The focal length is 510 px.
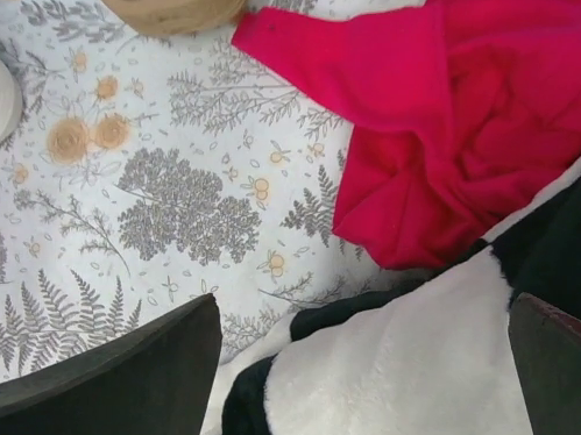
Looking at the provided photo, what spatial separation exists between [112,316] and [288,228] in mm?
160

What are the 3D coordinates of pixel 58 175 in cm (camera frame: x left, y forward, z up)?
(19.1, 45.6, 3.5)

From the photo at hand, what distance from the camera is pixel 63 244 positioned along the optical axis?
0.445 meters

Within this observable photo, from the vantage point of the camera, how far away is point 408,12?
1.077ft

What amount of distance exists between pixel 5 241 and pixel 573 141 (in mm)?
452

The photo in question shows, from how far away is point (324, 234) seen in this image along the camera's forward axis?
374 millimetres

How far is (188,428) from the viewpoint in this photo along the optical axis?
0.410 feet

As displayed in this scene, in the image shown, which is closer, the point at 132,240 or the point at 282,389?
the point at 282,389

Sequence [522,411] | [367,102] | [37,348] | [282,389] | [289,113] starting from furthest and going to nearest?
[37,348] > [289,113] > [367,102] > [282,389] > [522,411]

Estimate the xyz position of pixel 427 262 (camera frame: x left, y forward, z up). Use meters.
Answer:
(-0.086, 0.306, -0.028)

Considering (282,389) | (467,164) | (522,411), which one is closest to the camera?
(522,411)

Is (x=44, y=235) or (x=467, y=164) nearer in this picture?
(x=467, y=164)

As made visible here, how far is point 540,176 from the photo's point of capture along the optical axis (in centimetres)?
27.7

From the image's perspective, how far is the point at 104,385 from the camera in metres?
0.089

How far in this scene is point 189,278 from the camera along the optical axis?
1.326 ft

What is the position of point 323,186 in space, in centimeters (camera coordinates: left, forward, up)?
(-2.6, 38.0, 2.3)

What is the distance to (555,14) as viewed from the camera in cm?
29.5

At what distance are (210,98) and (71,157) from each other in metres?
0.131

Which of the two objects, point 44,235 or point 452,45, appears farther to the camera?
point 44,235

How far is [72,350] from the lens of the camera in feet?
1.404

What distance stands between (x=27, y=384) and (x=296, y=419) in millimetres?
175

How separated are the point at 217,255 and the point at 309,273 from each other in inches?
2.95

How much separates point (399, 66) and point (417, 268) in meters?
0.137
